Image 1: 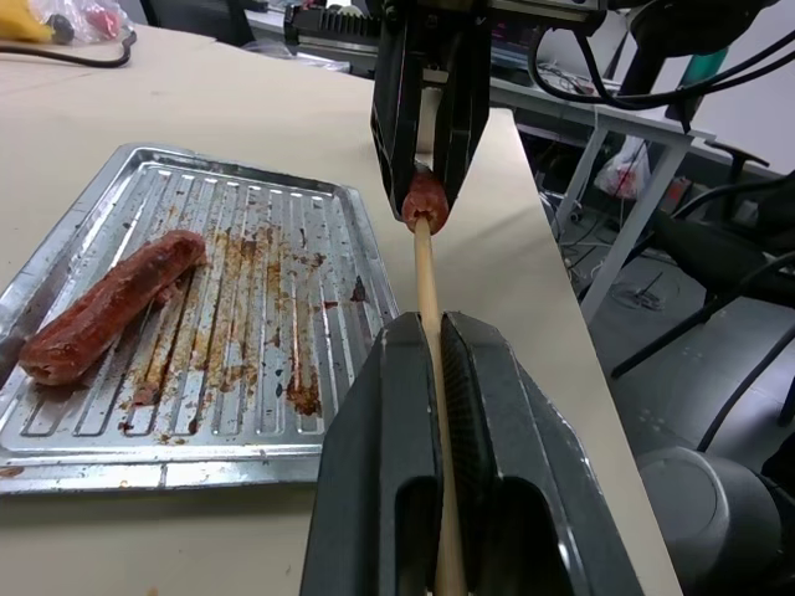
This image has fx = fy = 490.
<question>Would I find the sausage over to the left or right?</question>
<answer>Left.</answer>
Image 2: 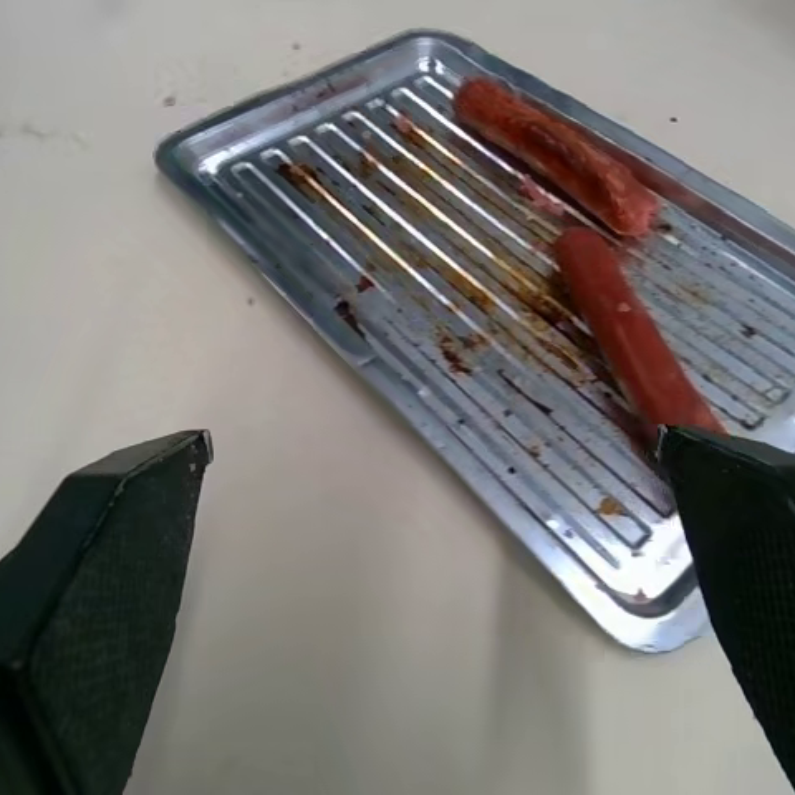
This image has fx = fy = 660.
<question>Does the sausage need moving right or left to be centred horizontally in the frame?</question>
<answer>Left.</answer>
